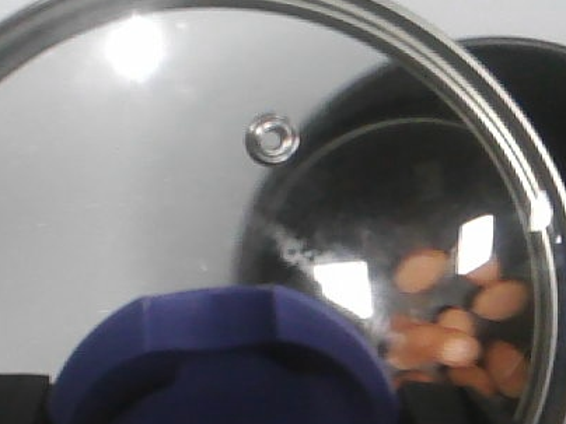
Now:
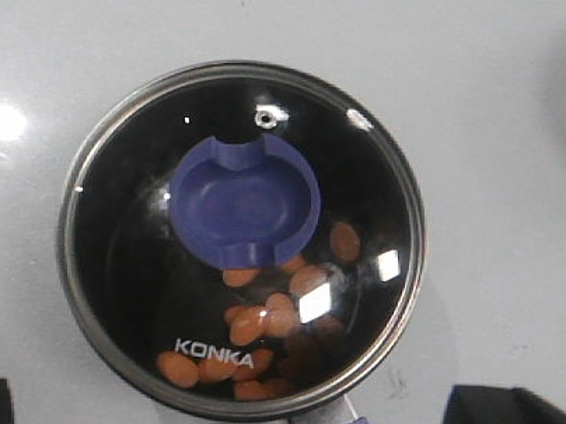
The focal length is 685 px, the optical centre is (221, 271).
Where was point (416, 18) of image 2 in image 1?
out of view
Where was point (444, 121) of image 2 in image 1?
out of view
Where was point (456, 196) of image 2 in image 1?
out of view
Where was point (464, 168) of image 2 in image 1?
out of view
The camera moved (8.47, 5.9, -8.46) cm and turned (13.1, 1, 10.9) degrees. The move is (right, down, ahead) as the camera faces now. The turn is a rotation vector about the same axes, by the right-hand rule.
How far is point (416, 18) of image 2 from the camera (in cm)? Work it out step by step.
In image 1: out of view, so can't triangulate
Depth by eye ~ 44.2 cm
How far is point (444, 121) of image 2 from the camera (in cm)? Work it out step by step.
In image 1: out of view, so can't triangulate
Depth by eye ~ 42.8 cm
